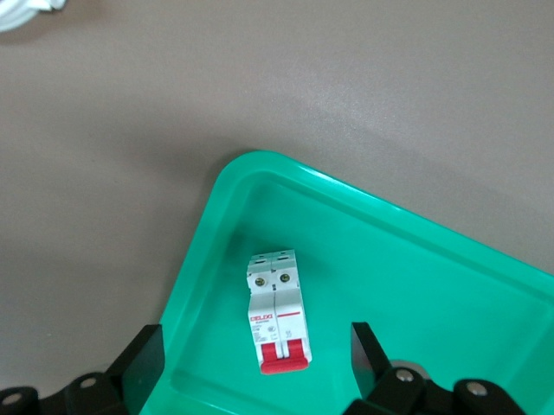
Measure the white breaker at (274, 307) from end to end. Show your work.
Physical size ≈ 8.6 cm
Edge pixels: (266, 253), (285, 371)
Size in the image = √((285 − 266)² + (371 − 253)²) = 120 px
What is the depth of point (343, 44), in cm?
23.7
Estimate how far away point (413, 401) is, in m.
0.093
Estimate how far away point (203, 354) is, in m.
0.296
